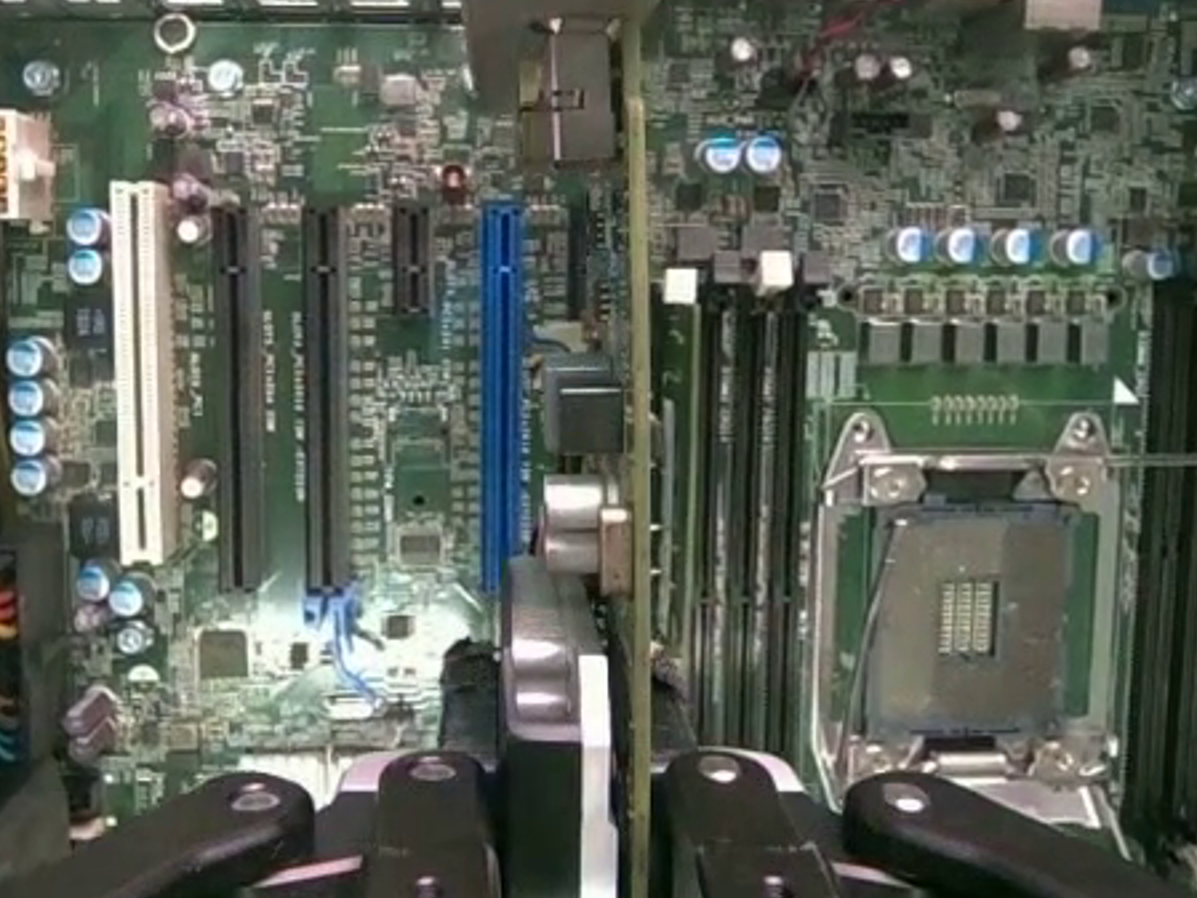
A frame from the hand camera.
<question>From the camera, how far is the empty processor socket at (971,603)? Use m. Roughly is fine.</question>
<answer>0.26</answer>
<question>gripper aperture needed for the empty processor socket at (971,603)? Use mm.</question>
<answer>47</answer>
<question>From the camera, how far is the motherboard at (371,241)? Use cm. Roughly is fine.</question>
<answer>24</answer>
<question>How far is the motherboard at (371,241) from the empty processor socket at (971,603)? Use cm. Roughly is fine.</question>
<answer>17</answer>
